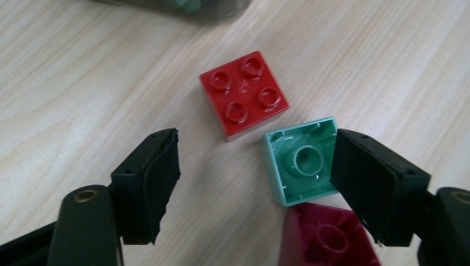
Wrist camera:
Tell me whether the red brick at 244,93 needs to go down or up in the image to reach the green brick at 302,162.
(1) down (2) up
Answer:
1
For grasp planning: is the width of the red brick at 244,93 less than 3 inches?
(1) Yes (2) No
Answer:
1
